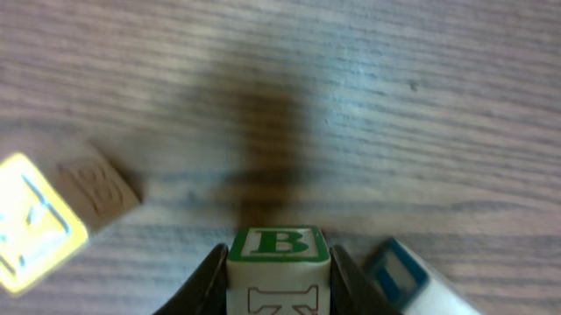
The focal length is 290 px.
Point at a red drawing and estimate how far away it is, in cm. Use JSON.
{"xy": [264, 300], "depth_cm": 7.9}
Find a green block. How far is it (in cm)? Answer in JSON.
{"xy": [279, 244], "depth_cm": 9.1}
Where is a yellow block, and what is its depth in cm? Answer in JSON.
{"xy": [44, 232], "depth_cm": 7.6}
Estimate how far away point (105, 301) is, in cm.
11.2
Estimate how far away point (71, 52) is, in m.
0.100
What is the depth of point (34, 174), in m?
0.075
